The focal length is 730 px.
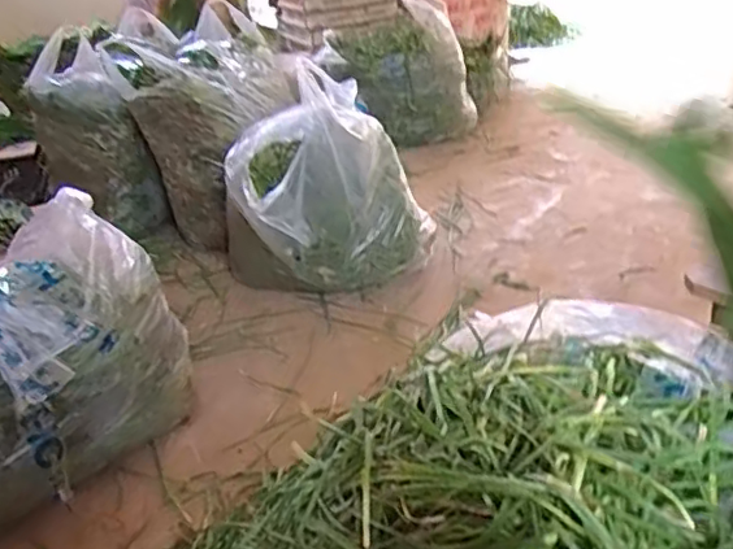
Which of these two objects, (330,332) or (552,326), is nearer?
(552,326)

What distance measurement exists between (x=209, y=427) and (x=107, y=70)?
147.2 centimetres

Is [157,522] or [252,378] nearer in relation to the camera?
[157,522]

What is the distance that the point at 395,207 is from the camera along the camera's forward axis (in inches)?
72.82

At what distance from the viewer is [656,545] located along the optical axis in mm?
741

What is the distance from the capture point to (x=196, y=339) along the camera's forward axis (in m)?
1.755

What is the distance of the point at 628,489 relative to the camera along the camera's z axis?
778 millimetres

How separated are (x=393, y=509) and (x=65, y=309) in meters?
0.722

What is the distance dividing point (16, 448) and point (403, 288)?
1050 millimetres

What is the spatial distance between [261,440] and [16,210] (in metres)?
1.000

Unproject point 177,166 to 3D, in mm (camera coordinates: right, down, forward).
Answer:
(-598, -341, 2301)

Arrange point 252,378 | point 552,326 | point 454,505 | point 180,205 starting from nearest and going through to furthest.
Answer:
point 454,505 < point 552,326 < point 252,378 < point 180,205

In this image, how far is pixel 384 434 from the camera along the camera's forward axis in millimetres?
876

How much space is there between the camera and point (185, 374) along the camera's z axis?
4.826 ft

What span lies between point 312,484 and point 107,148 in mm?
1959

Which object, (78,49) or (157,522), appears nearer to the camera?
(157,522)

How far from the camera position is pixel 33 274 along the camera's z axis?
124.0cm

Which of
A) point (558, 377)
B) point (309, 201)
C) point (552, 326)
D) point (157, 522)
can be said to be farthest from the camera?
point (309, 201)

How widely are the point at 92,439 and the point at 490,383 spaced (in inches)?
29.74

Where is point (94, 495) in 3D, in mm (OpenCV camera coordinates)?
(-484, 393, 1292)

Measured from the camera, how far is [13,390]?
108.3 centimetres

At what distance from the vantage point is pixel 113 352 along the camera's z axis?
1268 millimetres

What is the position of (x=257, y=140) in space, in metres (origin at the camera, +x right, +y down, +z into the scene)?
(-0.268, -0.330, 1.792)
